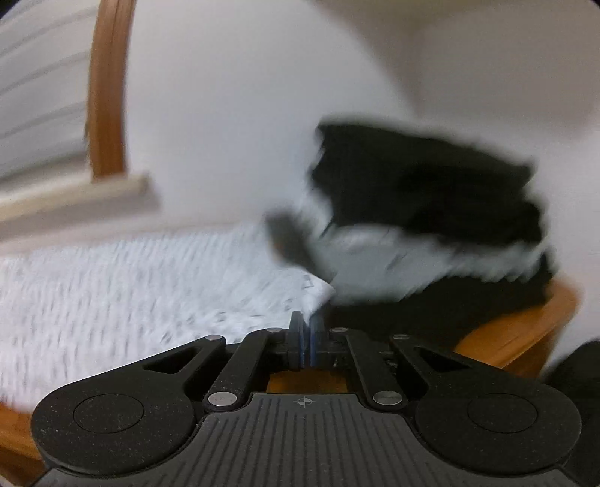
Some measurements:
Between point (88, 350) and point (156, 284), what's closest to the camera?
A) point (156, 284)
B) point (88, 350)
B
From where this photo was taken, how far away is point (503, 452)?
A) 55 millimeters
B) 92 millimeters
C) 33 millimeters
C
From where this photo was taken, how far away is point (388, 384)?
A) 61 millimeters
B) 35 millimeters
A
